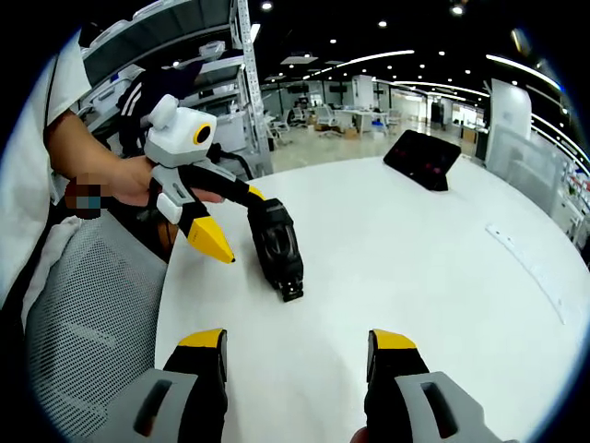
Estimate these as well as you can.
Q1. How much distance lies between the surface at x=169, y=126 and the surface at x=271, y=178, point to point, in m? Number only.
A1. 0.380

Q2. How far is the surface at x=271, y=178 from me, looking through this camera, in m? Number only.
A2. 0.522

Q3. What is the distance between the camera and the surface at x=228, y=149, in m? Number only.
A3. 1.096

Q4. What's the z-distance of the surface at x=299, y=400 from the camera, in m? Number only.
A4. 0.126

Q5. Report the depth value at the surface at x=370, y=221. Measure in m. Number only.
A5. 0.312

